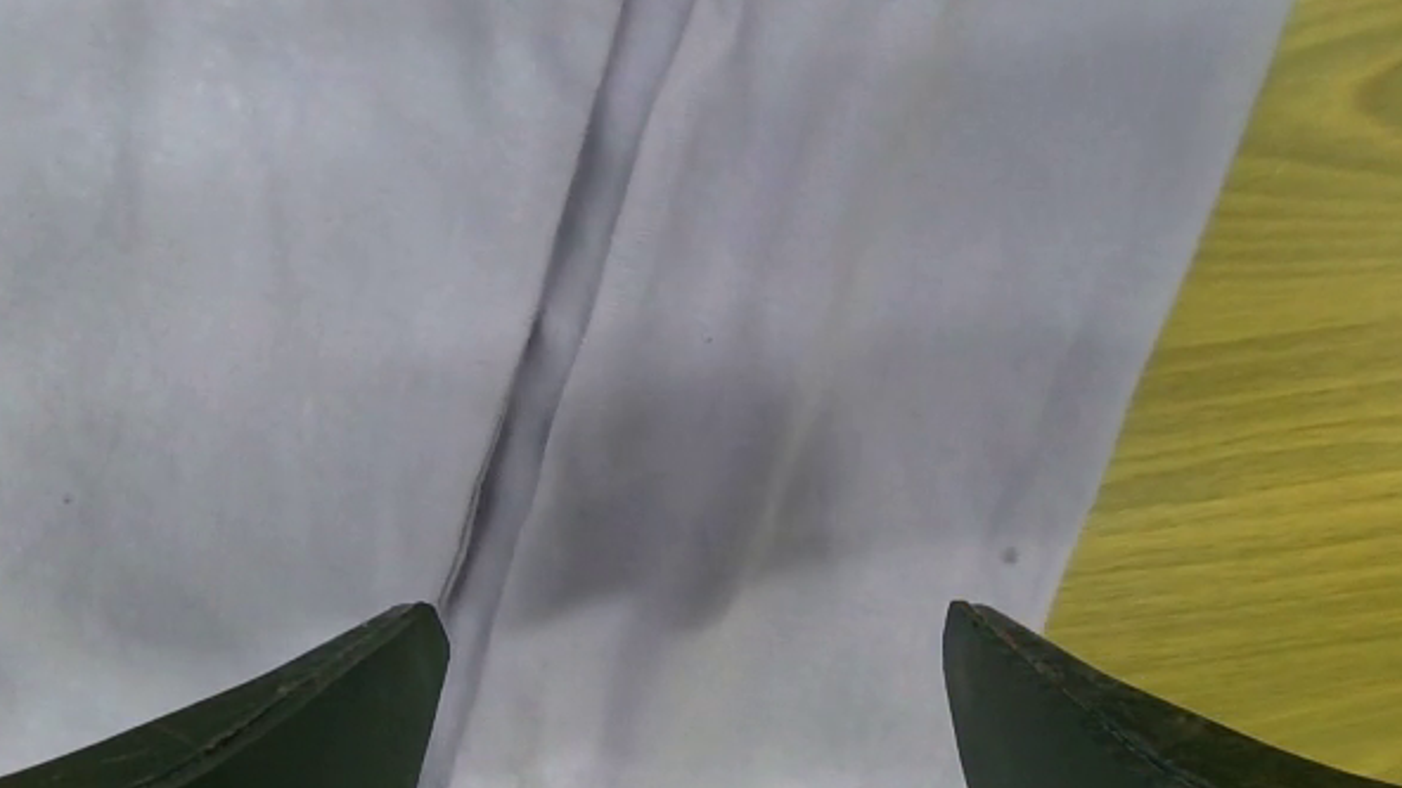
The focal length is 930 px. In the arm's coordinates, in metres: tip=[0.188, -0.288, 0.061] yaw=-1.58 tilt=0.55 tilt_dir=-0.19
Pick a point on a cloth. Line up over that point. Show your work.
Cloth: pixel (671, 308)
Spot straight below the gripper: (676, 523)
Offset right in the picture ≈ 0.000 m
Offset up in the picture ≈ 0.044 m
Picture right, in the arm's axes = (cos(yaw), sin(yaw)) = (cos(-1.58), sin(-1.58)) = (-0.009, -1.000)
Picture up, in the arm's axes = (-sin(yaw), cos(yaw)) = (1.000, -0.009)
Move = offset right × picture right + offset up × picture up = 0.000 × (-0.009, -1.000) + 0.044 × (1.000, -0.009) = (0.044, 0.000) m
New position = tip + move = (0.188, -0.288) + (0.044, 0.000) = (0.232, -0.288) m
Length of the move = √(0.044² + 0.000²) = 0.044 m
Lined up before the move (within 0.02 m)? 0.044 ≥ 0.02, so no
